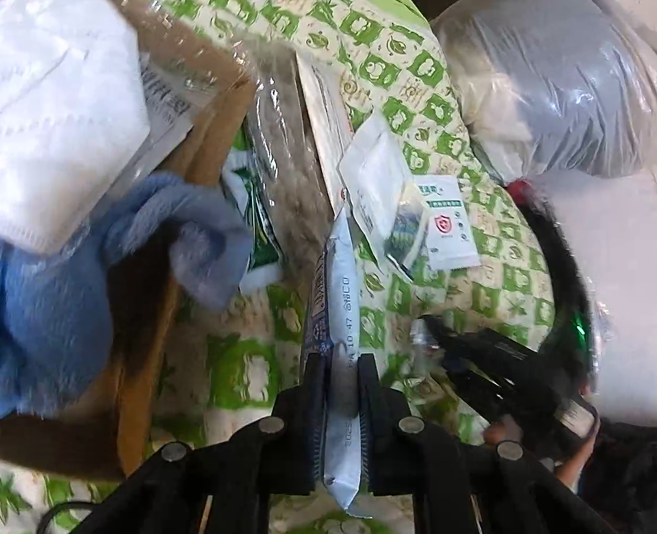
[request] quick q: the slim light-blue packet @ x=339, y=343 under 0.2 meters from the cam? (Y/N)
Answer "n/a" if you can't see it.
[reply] Y
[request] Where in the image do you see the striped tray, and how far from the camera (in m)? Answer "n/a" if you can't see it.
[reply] n/a
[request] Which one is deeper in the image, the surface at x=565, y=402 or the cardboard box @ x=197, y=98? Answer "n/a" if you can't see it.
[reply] surface at x=565, y=402
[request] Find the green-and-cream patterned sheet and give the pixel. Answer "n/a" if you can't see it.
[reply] x=396, y=81
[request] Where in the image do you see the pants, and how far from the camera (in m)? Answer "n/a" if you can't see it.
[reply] n/a
